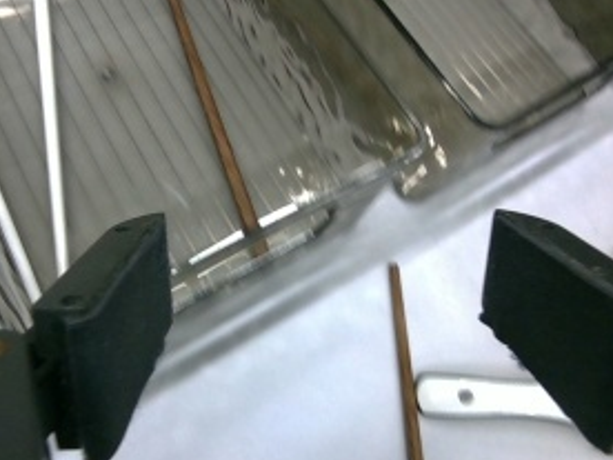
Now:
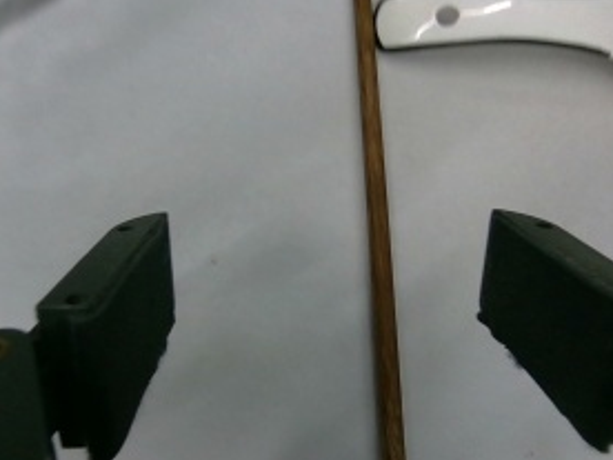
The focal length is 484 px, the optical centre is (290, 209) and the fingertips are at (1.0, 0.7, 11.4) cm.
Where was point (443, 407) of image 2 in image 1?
out of view
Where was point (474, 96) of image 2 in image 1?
[487, 450]
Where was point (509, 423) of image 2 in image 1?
out of view
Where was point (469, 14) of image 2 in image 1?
[480, 396]
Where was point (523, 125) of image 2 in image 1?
out of view
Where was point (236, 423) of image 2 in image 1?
out of view
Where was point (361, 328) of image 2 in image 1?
out of view
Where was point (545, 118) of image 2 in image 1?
out of view
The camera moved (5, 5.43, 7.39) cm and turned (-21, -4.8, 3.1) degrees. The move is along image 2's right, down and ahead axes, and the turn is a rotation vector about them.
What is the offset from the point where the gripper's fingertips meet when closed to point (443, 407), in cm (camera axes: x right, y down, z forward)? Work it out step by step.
In image 1: out of view, so can't triangulate
Estimated depth ≈ 14.6 cm
Right of the camera = (x - centre x) · depth / focal length = (443 - 290) · 14.6 / 484 = 4.6 cm
Down from the camera = (y - centre y) · depth / focal length = (407 - 209) · 14.6 / 484 = 6.0 cm
Offset = (right, down, depth) - fingertips = (4.6, 6.0, 14.6) - (1.0, 0.7, 11.4) = (3.6, 5.3, 3.2) cm
Would closing now pinch that exact spot? no
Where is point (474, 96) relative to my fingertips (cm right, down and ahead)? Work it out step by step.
In image 1: (487, 450)
Lens distortion: small
Corrected for the turn = (487, 450) rotated by (21, 4.8, -3.1) degrees = (521, 249)
Parallax in y = 249 - 96 = 153 px
Pixels from centre = 249 - 209 = 40 px
Depth = (focal length · move down - pixels from centre · move ahead) / parallax = (484 · 5.43 - 40 · 7.39) / 153 = (2628.12 - 295.6) / 153 = 2332.52 / 153 = 15.2 cm
Right of the camera = (x - centre x) · depth / focal length = (474 - 290) · 15.2 / 484 = 5.8 cm
Down from the camera = (y - centre y) · depth / focal length = (96 - 209) · 15.2 / 484 = -3.5 cm
Offset = (right, down, depth) - fingertips = (5.8, -3.5, 15.2) - (1.0, 0.7, 11.4) = (4.8, -4.2, 3.8) cm
Would closing now pinch that exact spot? no
